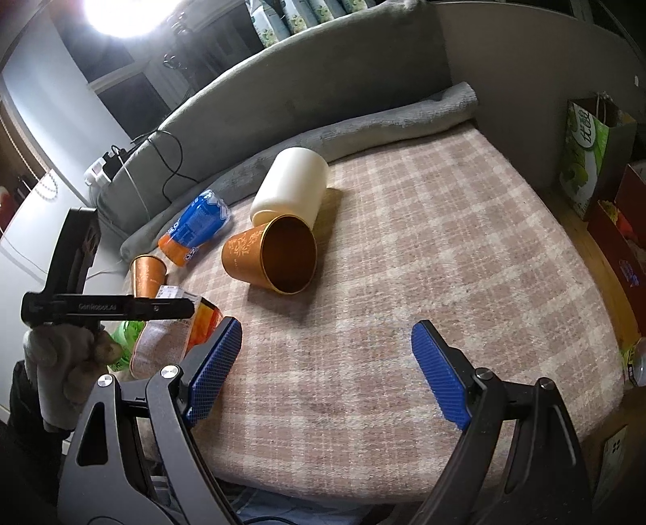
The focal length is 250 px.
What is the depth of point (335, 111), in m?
0.335
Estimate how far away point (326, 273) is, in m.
0.240
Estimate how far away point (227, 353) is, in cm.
9.4
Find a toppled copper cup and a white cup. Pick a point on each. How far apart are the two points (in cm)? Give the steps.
Toppled copper cup: pixel (272, 256), depth ≈ 25.3 cm
White cup: pixel (294, 185), depth ≈ 24.6 cm
Difference across the image ≈ 7.6 cm
Depth difference = 25.3 - 24.6 = 0.7 cm
Total distance = √(difference across the image² + depth difference²) = √(7.6² + 0.7²) = 7.6 cm
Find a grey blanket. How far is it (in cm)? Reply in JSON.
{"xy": [454, 104], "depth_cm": 25.0}
